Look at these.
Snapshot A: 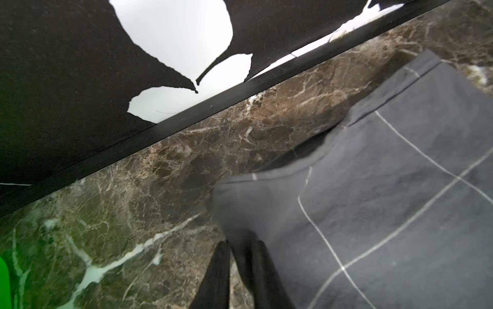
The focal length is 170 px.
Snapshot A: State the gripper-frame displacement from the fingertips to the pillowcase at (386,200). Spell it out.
Right nine centimetres, up one centimetre and forward two centimetres.
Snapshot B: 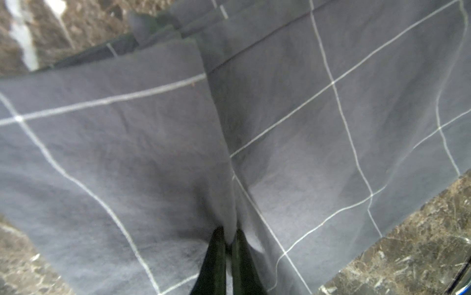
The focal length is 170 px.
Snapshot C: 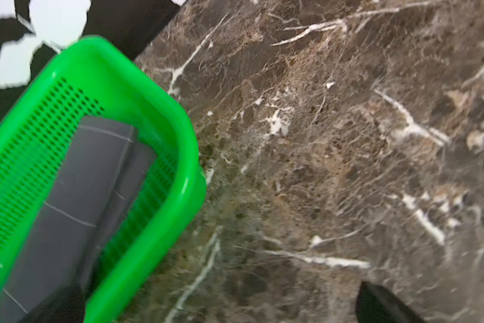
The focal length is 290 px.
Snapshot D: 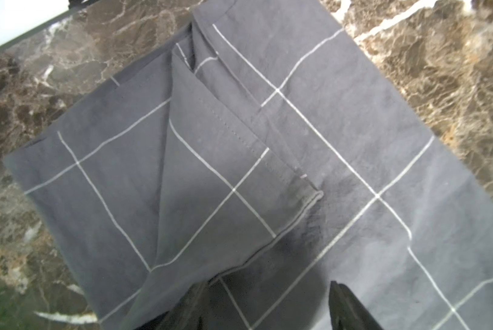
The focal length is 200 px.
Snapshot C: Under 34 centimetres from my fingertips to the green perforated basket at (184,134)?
Yes.
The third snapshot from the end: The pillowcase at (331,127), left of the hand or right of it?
Right.
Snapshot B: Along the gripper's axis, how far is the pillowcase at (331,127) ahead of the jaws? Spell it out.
Four centimetres.
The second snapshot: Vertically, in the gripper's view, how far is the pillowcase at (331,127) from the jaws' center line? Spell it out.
Up five centimetres.
